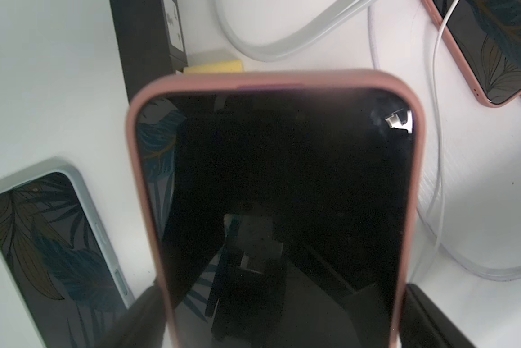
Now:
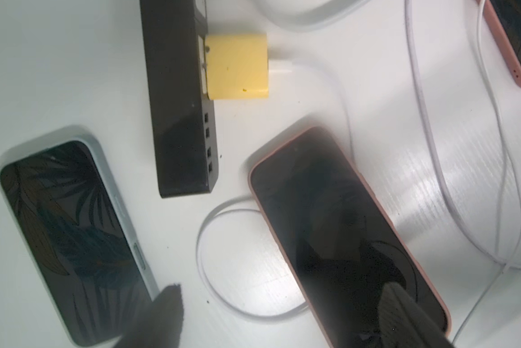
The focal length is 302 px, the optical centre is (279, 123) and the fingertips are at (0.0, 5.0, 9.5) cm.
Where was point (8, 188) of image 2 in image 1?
out of view
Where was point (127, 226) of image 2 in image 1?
[108, 252]
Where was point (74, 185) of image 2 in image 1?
[68, 207]
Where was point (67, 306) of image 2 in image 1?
[60, 331]
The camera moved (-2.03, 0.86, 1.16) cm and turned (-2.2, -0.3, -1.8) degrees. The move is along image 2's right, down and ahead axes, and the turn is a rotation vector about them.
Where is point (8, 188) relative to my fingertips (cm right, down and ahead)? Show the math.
Match in image 1: out of view, so can't triangulate
Depth by eye ≈ 21.8 cm
Right of the camera ≈ -19.6 cm
Down from the camera ≈ 4.4 cm
Offset = (right, down, depth) - fingertips = (-19.6, 4.4, 21.8) - (0.0, 5.0, 9.5) = (-19.6, -0.6, 12.3) cm
If I closed now, would that point be between the fingertips? no
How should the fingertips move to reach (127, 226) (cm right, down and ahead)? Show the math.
Match in image 1: (108, 252)
Lens distortion: small
With the camera's turn undone = (108, 252) rotated by (2.2, 0.3, 1.8) degrees = (109, 233)
Shift in x = 109 - 127 = -18 px
Pixels from centre = 109 - 279 = -170 px
Depth = (focal length * move right - pixels from centre * move ahead) / shift = (302 * (-2.03) - (-170) * 1.16) / (-18) = (-613.06 - (-197.2)) / (-18) = -415.86 / (-18) = 23.1 cm
Right of the camera ≈ -11.7 cm
Down from the camera ≈ 7.3 cm
Offset = (right, down, depth) - fingertips = (-11.7, 7.3, 23.1) - (0.0, 5.0, 9.5) = (-11.7, 2.3, 13.6) cm
If I closed now, would that point be between the fingertips? no
